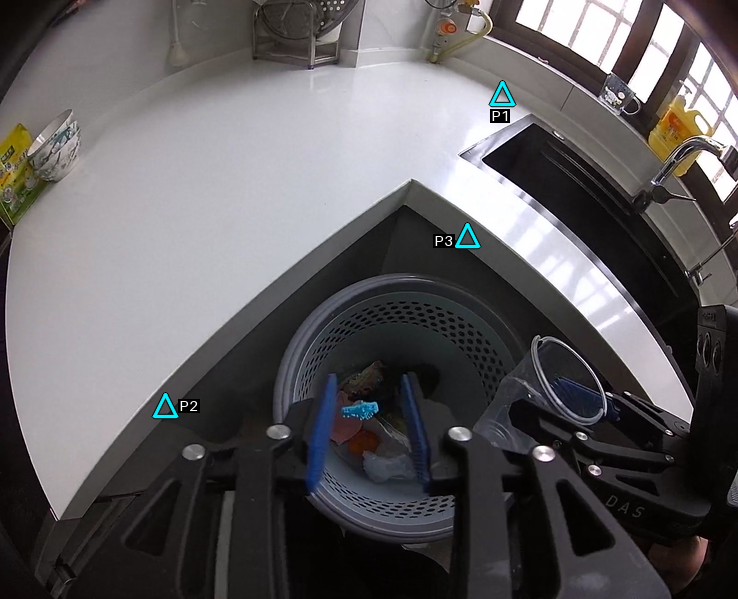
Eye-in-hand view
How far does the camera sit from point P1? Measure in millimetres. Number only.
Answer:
507
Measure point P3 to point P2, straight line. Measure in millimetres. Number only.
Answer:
304
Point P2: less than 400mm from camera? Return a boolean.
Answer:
true
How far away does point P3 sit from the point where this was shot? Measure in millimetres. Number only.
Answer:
263
